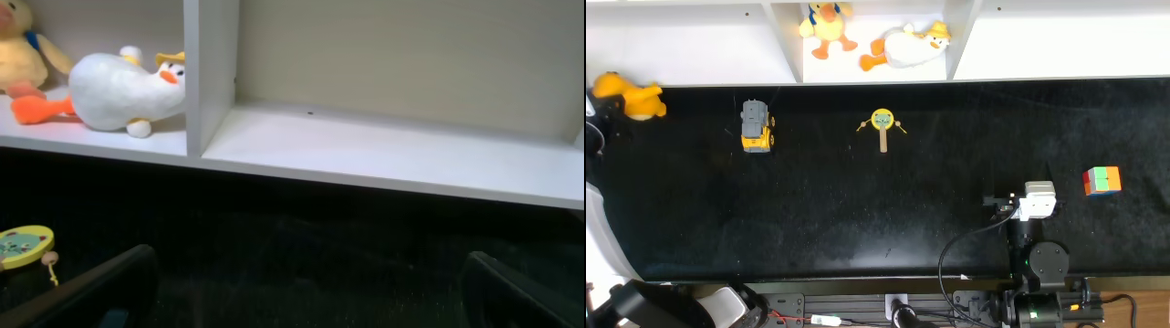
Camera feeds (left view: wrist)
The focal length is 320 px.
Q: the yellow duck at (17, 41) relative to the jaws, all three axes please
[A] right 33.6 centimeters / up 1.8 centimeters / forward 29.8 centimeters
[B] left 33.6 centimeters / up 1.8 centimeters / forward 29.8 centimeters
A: B
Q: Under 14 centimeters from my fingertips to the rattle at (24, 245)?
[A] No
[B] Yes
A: A
